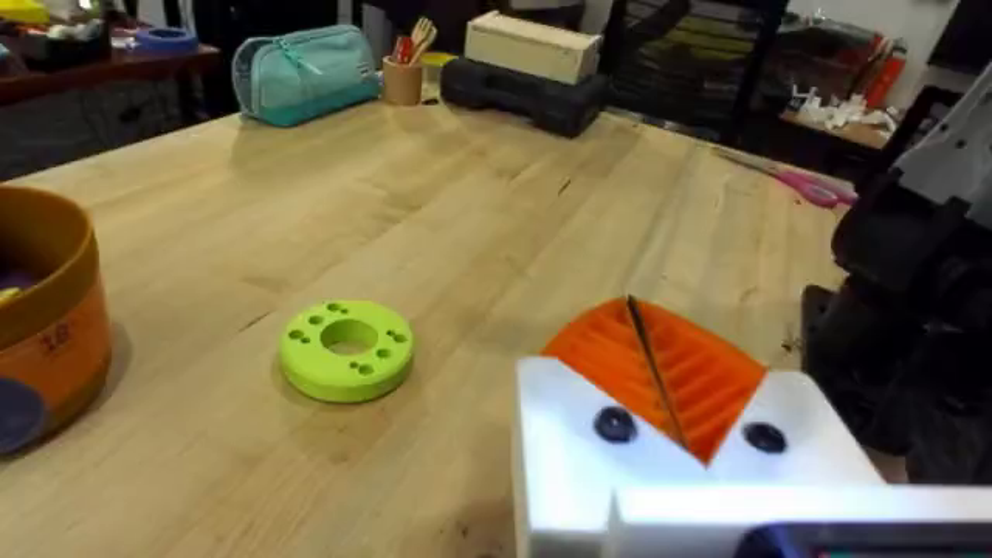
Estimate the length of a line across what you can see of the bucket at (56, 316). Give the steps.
Physical size ≈ 13.6 cm
Opposite edges: (56, 194), (56, 431)
Size in pixels = 431 - 194 = 237 px
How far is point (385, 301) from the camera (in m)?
0.45
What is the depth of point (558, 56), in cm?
84.1
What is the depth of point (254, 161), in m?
0.62
